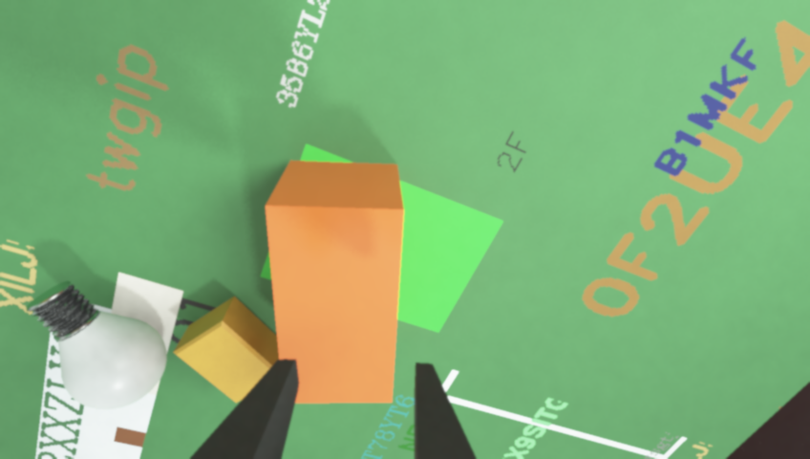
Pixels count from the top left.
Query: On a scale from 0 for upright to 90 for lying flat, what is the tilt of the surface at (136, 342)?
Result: 10 deg
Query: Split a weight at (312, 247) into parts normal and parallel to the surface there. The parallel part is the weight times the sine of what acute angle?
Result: 0 deg
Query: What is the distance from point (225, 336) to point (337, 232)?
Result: 7 centimeters
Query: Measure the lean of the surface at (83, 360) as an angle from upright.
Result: 55 deg
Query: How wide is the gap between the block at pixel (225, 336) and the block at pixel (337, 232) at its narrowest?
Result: 1 centimeter
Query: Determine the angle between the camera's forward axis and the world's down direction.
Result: 27 deg
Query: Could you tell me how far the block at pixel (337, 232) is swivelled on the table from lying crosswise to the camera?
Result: 87 deg
